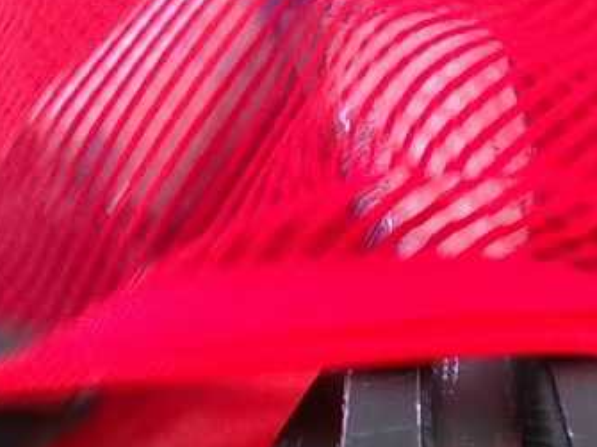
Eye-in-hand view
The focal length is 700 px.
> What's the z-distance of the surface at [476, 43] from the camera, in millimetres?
Roughly 109 mm.
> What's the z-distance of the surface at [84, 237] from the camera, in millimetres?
Roughly 127 mm.
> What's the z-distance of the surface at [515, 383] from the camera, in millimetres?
Roughly 73 mm.
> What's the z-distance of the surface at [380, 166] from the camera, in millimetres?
Roughly 100 mm.
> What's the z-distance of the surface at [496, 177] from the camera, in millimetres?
Roughly 96 mm.
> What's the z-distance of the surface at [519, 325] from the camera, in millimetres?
Roughly 68 mm.
